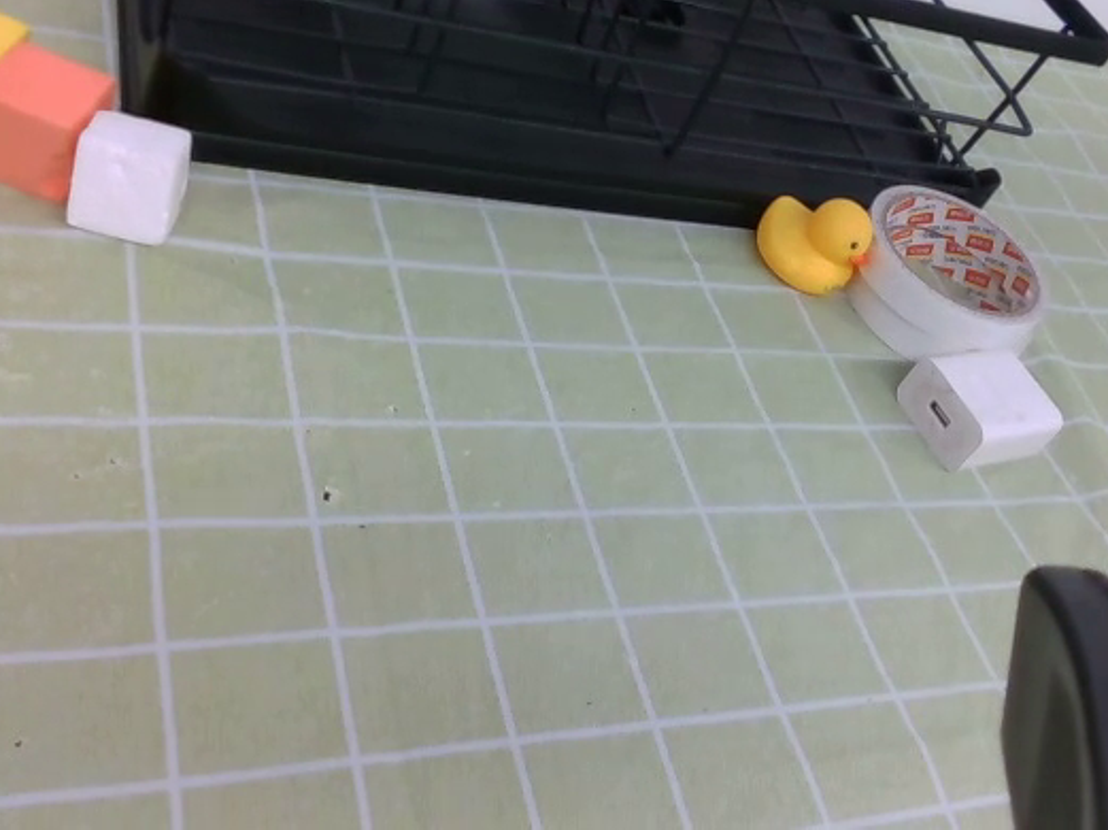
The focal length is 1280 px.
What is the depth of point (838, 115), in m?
0.682
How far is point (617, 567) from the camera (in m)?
0.443
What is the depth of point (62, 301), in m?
0.431
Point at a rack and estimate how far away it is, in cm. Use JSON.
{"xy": [330, 75], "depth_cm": 52.9}
